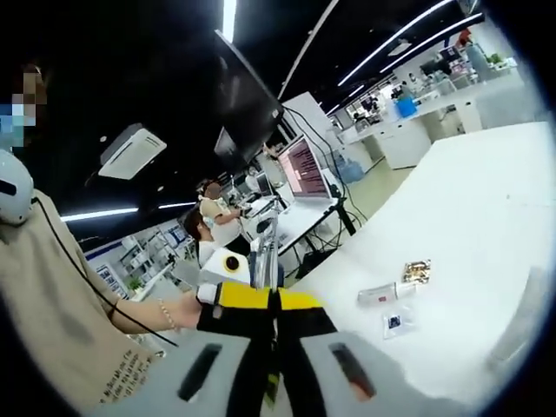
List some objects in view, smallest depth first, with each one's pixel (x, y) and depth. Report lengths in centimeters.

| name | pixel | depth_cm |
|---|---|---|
| small clear plastic bag | [398, 320] | 22.4 |
| small clear plastic bag | [388, 294] | 27.5 |
| gold foil packet | [414, 271] | 28.7 |
| computer monitor | [248, 110] | 51.7 |
| computer monitor | [298, 162] | 67.2 |
| blue bin | [406, 108] | 183.4 |
| white drawer cabinet | [403, 145] | 206.4 |

